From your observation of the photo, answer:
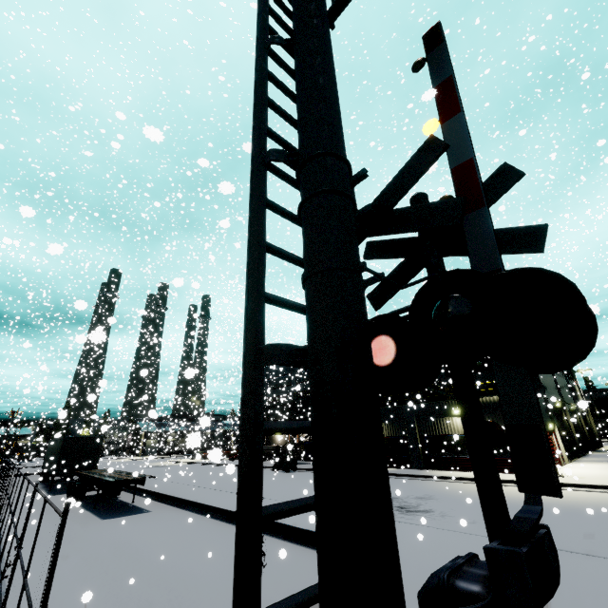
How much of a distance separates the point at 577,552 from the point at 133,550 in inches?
490

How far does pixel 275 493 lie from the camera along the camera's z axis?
17.9 m

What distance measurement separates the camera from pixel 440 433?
78.7ft

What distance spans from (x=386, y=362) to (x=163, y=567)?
9.89 m

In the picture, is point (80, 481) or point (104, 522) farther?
point (80, 481)

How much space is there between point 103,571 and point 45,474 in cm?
3294

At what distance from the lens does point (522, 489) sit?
220 cm

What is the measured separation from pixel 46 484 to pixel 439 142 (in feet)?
134

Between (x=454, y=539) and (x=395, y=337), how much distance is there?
8767mm

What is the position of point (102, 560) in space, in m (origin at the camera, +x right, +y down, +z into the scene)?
(-5.72, 7.25, 8.61)

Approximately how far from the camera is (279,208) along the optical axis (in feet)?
9.25

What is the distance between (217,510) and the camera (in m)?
13.6

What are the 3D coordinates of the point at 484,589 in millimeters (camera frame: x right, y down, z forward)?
(1221, 1937, 2062)

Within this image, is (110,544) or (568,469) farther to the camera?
(110,544)

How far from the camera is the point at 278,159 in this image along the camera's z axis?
2.74m

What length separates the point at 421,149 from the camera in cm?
267

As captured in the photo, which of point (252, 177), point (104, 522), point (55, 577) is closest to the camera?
point (252, 177)

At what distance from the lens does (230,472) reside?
16.1ft

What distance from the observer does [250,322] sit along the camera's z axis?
2232mm

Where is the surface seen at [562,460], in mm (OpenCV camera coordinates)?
(20145, 12161, 23656)

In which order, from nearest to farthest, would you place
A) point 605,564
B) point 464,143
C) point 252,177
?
point 252,177, point 464,143, point 605,564

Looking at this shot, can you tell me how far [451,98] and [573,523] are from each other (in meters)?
13.7

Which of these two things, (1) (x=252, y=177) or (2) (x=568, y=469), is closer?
(1) (x=252, y=177)
